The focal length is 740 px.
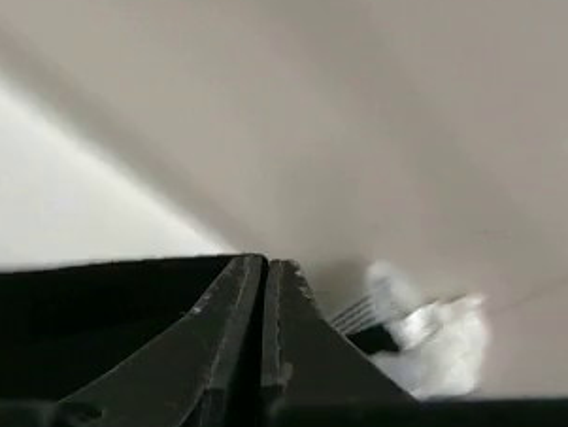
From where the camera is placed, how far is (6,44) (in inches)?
25.73

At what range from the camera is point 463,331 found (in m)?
0.99

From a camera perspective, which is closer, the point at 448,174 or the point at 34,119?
the point at 34,119

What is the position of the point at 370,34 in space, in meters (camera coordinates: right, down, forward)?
(0.081, -0.166, 0.681)

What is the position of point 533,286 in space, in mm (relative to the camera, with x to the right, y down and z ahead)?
(347, 101, 1025)

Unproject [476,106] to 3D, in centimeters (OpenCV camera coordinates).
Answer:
(20.0, -11.1, 76.0)

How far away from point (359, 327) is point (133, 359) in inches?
33.31

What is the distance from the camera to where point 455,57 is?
0.71 meters

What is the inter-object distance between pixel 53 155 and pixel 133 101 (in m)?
0.11

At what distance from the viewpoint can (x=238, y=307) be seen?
113mm

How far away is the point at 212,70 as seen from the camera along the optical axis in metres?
0.70

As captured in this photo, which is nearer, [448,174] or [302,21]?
[302,21]

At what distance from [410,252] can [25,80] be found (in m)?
0.52

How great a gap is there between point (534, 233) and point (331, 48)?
40.6 centimetres

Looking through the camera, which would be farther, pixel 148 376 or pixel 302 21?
pixel 302 21

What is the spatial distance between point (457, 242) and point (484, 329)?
6.51 inches

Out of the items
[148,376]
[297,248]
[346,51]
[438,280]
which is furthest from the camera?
[438,280]

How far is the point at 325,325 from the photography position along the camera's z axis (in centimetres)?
10.4

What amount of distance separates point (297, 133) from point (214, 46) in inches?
5.54

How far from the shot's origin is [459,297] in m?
1.02

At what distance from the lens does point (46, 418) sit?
0.03 m

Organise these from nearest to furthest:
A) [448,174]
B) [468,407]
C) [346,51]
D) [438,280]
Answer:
[468,407]
[346,51]
[448,174]
[438,280]

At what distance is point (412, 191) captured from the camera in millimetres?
858
